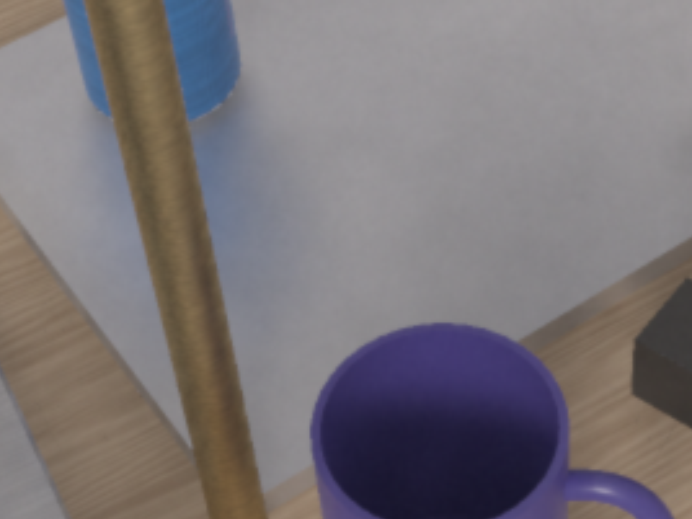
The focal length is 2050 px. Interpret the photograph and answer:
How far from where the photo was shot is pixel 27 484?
0.746m

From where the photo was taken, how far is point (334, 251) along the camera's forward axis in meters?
0.801

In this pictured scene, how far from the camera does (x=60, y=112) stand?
858mm

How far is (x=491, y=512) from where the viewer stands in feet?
2.382

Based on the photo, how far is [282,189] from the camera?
0.823 m

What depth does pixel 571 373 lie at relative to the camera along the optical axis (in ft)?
2.534

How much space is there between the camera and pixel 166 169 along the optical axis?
1.879ft

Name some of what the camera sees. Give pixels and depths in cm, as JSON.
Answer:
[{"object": "mug", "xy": [455, 466], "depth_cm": 70.8}]

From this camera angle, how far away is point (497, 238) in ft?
2.620
